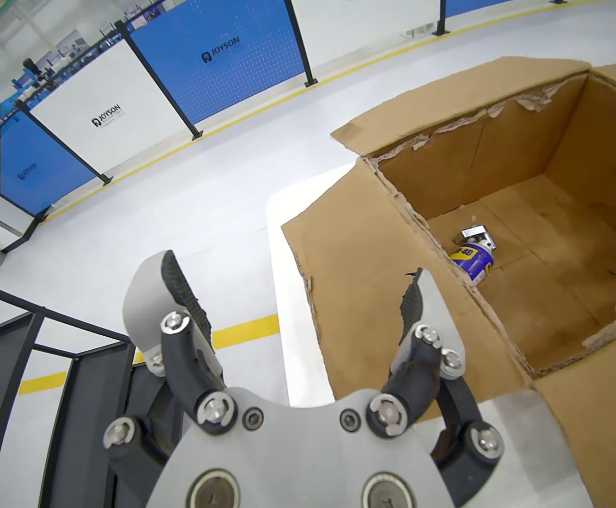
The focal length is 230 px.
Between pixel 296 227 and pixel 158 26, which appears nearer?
pixel 296 227

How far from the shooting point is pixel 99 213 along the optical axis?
2.329 meters

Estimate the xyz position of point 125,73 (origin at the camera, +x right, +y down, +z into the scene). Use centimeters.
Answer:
(-165.0, -175.9, 202.4)

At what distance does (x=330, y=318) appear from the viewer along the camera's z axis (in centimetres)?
21.0

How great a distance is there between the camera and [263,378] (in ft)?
3.240

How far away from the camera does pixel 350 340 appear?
0.191 meters

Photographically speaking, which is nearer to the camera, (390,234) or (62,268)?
(390,234)

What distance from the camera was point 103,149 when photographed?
249.9 centimetres

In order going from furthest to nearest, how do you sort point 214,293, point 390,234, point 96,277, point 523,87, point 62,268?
point 62,268
point 96,277
point 214,293
point 523,87
point 390,234

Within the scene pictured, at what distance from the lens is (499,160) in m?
0.294

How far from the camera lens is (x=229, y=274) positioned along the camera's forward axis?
135.0 centimetres

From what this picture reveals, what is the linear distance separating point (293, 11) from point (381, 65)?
0.921 metres

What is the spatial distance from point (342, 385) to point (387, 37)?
3078 millimetres

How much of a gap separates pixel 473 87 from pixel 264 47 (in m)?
2.574

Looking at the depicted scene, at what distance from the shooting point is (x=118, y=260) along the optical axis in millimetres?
1770

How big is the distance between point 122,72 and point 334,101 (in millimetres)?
2019

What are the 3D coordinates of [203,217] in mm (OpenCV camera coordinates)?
(-714, -312, 1711)

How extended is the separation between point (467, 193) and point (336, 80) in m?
2.489

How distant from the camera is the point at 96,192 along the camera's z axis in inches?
104.92

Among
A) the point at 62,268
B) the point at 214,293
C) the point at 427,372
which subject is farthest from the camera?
the point at 62,268

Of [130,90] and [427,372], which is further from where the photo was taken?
[130,90]

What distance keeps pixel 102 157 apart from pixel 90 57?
3.362ft

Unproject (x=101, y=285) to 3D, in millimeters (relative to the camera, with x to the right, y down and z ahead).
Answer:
(-1508, 198, 1691)
